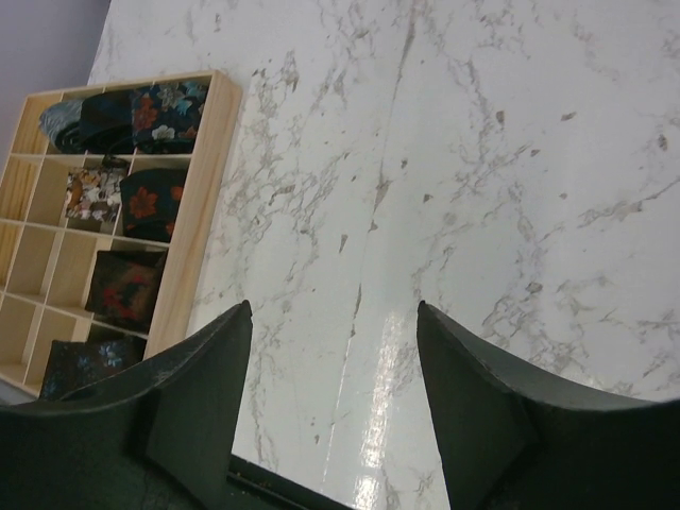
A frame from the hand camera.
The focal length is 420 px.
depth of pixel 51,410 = 2.4 inches.
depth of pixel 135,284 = 19.0 inches.
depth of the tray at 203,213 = 20.2 inches.
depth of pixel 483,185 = 15.1 inches.
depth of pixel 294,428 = 16.6 inches.
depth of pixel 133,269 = 18.9 inches.
